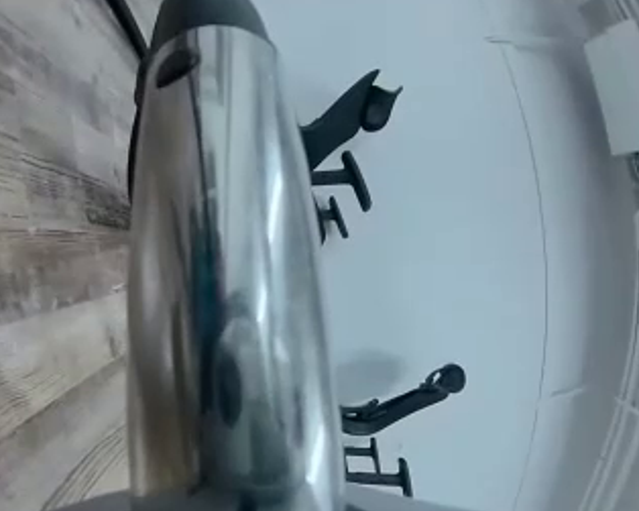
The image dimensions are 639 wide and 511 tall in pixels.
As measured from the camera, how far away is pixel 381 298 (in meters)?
1.864

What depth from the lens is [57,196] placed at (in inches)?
12.41

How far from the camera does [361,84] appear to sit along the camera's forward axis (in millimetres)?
1362

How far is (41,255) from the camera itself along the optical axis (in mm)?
264

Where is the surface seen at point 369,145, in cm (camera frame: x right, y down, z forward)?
(29.9, -63.9, 186.2)

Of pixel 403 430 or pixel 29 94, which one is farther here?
pixel 403 430

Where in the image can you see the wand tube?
(218, 261)

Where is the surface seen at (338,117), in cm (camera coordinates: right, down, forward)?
(10.1, -61.9, 141.0)

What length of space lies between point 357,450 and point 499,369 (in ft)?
3.767

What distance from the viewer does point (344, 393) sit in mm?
1829

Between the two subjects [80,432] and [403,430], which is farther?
[403,430]

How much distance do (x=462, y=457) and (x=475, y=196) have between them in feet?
5.896

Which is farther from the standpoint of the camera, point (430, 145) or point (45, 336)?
point (430, 145)

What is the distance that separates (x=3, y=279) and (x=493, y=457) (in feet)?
9.538

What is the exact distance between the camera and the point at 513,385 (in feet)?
6.682

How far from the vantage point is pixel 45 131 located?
306mm

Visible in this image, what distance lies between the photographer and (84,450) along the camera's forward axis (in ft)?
0.799

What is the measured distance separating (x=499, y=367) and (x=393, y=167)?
1.487 meters
